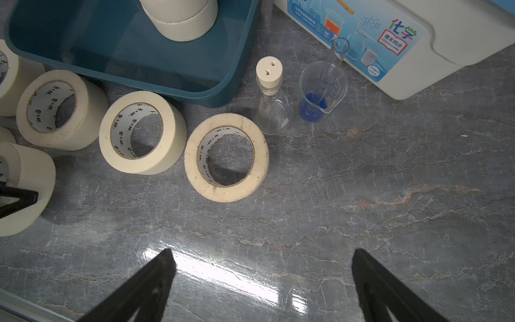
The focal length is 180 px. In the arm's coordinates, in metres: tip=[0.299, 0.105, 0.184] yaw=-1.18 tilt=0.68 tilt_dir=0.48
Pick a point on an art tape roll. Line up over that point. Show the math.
Art tape roll: at (228, 123)
Where the gripper would land: (270, 220)
Gap right in the picture ≈ -0.060 m
Gap up in the picture ≈ 0.127 m
Picture right, in the arm's axes = (cos(yaw), sin(yaw)) = (cos(-1.18), sin(-1.18)) = (0.381, -0.925)
Picture up, in the arm's axes = (-sin(yaw), cos(yaw)) = (0.925, 0.381)
Move = gap right × picture right + gap up × picture up = -0.060 × (0.381, -0.925) + 0.127 × (0.925, 0.381) = (0.095, 0.104) m
Target = tip + move = (0.299, 0.105) + (0.095, 0.104) = (0.394, 0.209) m
Length of the move = √(0.095² + 0.104²) = 0.141 m
Lined up to begin with (within 0.02 m)? 0.141 ≥ 0.02, so no
